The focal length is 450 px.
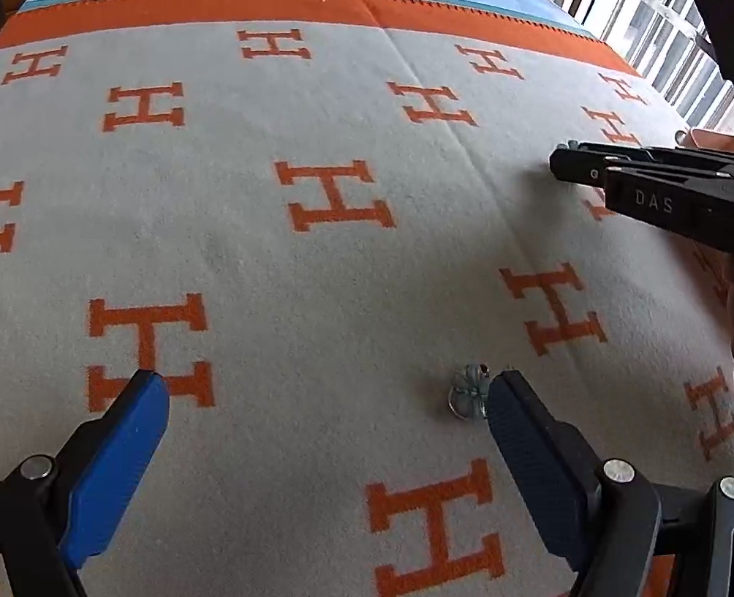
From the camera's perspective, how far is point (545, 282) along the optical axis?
203 millimetres

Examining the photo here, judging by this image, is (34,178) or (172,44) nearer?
(34,178)

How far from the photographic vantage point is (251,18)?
0.932ft

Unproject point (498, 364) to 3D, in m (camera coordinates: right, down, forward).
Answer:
(0.053, 0.027, 0.174)

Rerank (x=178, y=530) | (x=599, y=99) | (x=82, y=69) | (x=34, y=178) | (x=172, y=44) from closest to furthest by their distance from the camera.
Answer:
1. (x=178, y=530)
2. (x=34, y=178)
3. (x=82, y=69)
4. (x=172, y=44)
5. (x=599, y=99)

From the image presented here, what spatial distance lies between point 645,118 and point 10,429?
50.3 cm

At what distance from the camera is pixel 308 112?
0.23 m

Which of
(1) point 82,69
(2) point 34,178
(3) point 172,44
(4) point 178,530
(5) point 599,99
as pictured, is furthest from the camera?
(5) point 599,99

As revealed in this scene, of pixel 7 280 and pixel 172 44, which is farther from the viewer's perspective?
pixel 172 44

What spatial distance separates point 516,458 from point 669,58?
976 millimetres

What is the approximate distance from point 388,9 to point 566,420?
0.35 m

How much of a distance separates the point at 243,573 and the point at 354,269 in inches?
4.81

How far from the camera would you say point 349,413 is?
5.97 inches

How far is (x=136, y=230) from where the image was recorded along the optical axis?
0.555 feet

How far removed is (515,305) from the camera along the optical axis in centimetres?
19.2

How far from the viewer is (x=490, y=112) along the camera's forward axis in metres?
0.27

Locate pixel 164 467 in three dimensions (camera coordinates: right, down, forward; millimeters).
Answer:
(-63, 56, 127)

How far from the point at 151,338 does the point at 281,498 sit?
0.07 m

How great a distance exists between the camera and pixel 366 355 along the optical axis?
0.16m

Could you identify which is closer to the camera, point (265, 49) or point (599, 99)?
point (265, 49)

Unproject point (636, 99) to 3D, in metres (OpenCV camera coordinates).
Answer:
(0.282, -0.192, 0.367)

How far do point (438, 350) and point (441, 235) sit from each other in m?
0.06

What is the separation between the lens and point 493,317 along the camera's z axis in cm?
18.6
